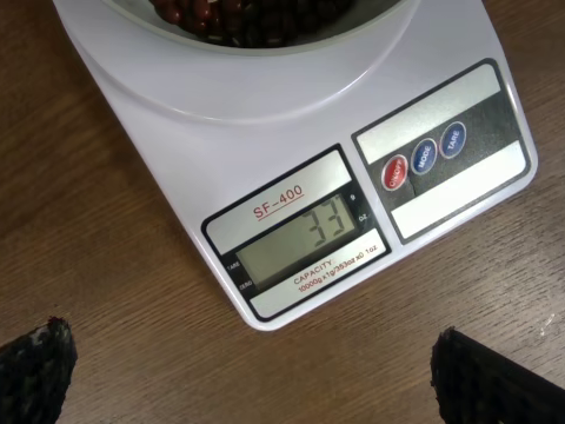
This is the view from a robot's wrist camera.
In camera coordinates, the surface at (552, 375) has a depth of 211 mm.
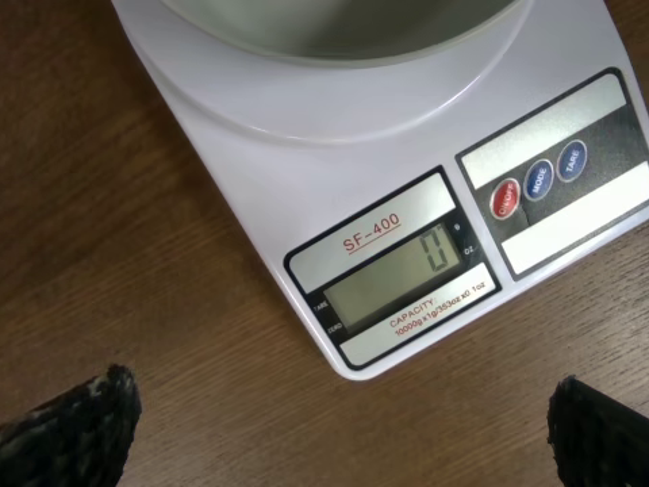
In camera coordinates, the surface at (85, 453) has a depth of 80 mm.
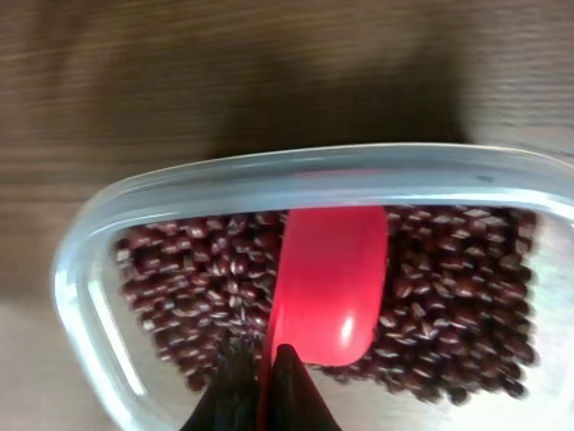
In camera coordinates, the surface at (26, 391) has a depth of 273 mm.
